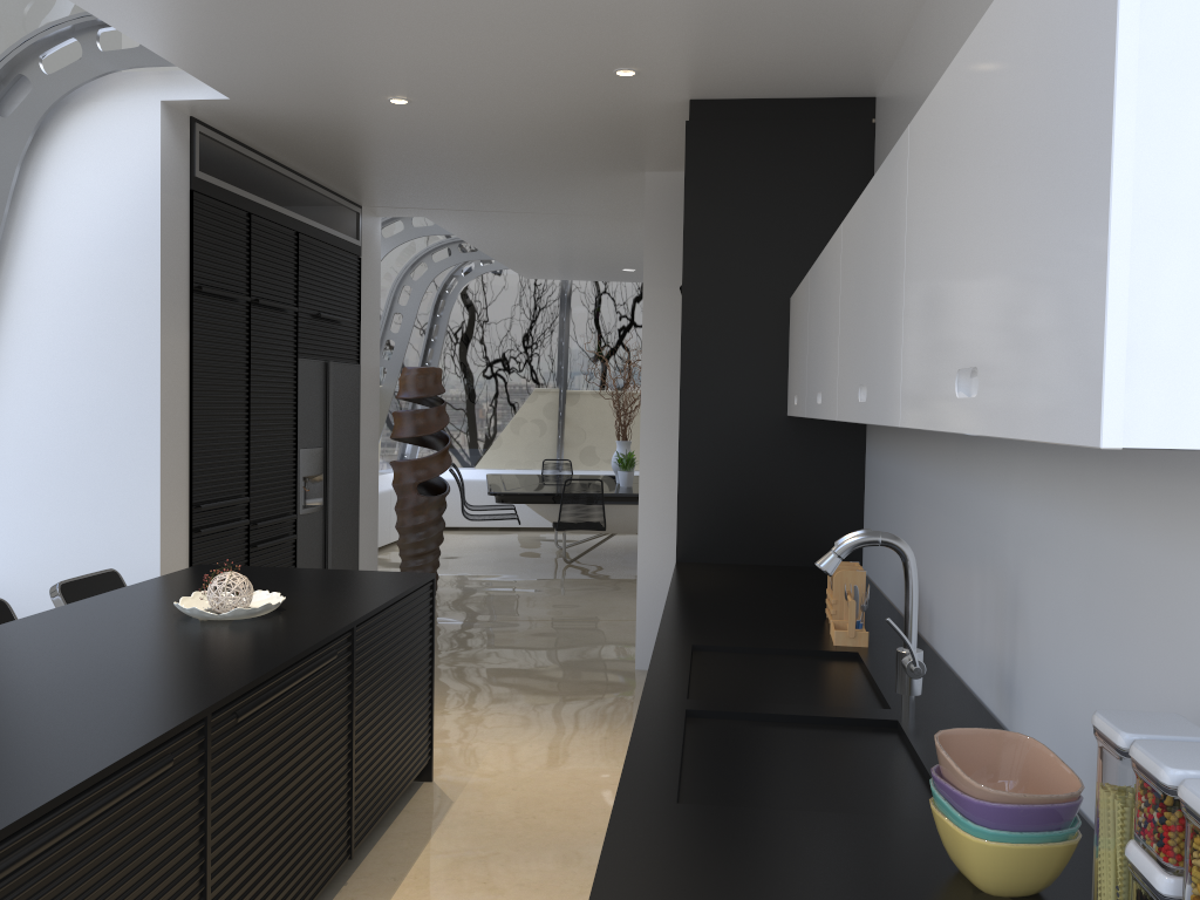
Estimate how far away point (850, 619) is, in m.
3.08
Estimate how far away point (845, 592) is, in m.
3.32
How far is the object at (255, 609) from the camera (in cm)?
336.4
